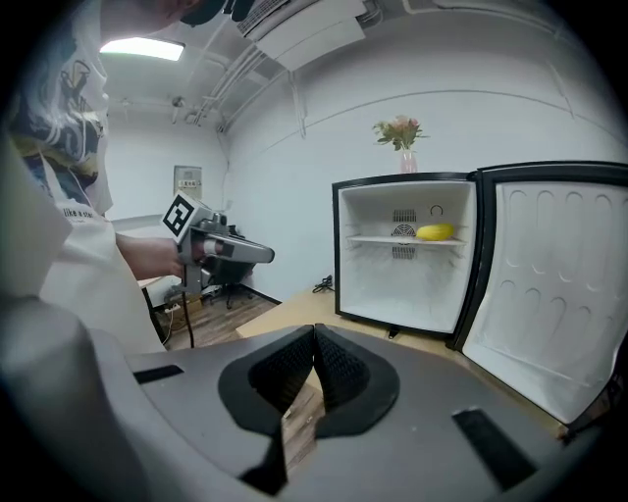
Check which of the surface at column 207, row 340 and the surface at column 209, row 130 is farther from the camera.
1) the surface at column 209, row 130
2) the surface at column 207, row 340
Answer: 1
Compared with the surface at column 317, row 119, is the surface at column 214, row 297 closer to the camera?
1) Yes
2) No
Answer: 2
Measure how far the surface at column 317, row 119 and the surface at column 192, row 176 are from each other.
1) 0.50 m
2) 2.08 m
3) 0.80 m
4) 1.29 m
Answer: 2
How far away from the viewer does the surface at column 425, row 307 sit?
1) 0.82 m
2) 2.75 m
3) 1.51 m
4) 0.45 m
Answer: 4
